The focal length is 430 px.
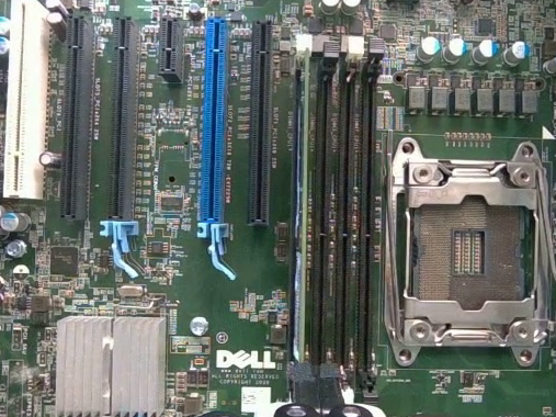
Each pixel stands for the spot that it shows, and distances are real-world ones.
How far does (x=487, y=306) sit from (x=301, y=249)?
9.3cm

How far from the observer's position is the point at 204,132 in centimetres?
19.3

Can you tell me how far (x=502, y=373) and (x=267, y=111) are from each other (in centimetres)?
16.2

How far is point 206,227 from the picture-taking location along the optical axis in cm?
18.6

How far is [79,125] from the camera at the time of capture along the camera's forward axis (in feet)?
0.630

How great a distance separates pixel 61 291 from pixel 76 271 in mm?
11

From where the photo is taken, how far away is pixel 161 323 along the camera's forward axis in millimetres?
191

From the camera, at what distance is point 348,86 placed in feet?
0.647

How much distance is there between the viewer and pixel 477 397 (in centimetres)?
19.3

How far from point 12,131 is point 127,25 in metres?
0.067

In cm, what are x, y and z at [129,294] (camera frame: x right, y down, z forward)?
(-6.7, 3.9, 19.6)

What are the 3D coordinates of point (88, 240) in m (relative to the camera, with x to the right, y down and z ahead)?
(-0.086, 0.015, 0.198)

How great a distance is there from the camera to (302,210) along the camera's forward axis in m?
0.182

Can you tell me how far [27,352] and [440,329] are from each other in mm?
186

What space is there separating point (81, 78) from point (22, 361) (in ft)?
0.426

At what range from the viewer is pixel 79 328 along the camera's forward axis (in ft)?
0.615

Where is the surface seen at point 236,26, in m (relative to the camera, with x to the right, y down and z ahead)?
(-0.019, -0.084, 0.202)

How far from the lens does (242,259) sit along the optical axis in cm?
19.7
